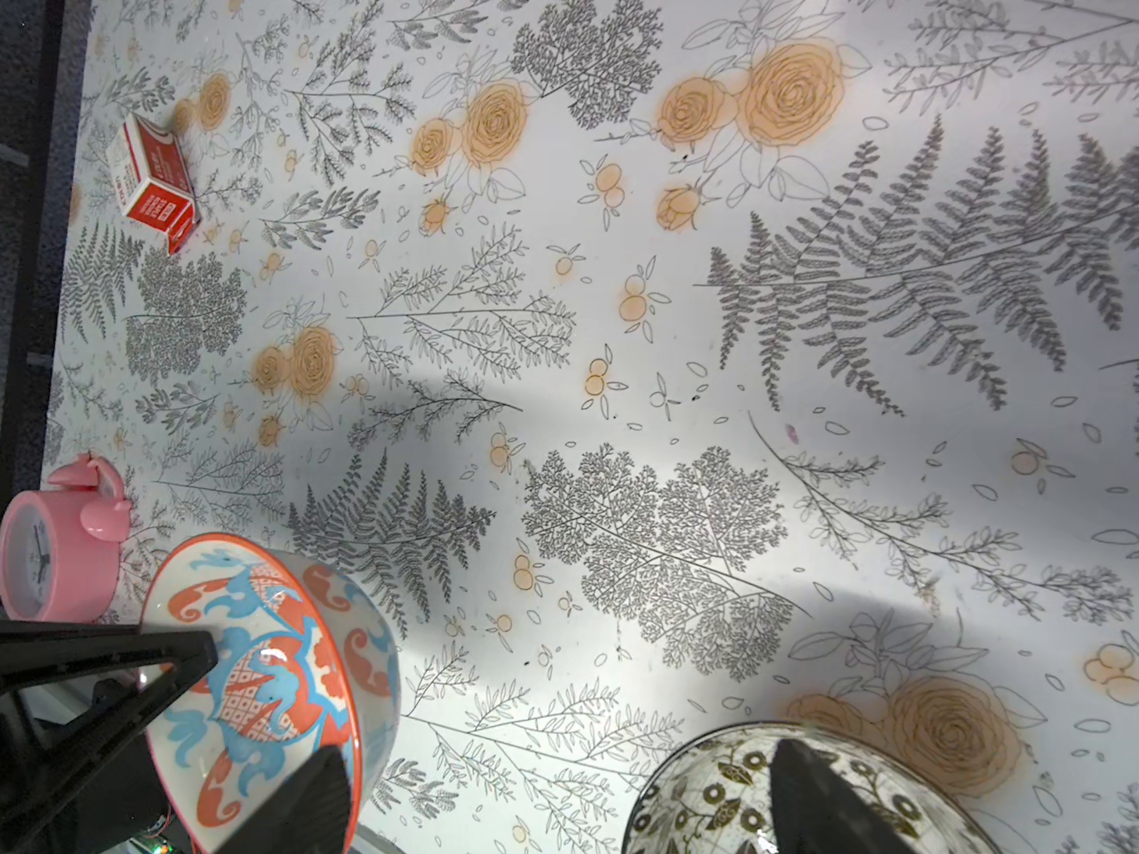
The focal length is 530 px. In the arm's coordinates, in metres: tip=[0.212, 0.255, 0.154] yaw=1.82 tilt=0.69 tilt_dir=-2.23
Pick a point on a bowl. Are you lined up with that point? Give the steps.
Bowl: at (300, 689)
Going straight down, the gripper lands at: (713, 620)
Error right in the picture: about -0.161 m
Error up in the picture: about -0.030 m
Picture right, in the arm's axes = (cos(yaw), sin(yaw)) = (cos(1.82), sin(1.82)) = (-0.247, 0.969)
Picture up, in the arm's axes = (-sin(yaw), cos(yaw)) = (-0.969, -0.247)
Move = error right * picture right + error up * picture up = -0.161 * (-0.247, 0.969) + (-0.030) * (-0.969, -0.247) = (0.069, -0.149) m
New position = tip + move = (0.212, 0.255) + (0.069, -0.149) = (0.281, 0.106) m
Distance to move = sqrt(0.069^2 + (-0.149)^2) = 0.164 m
Lined up (within 0.02 m)? 0.164 >= 0.02, so no
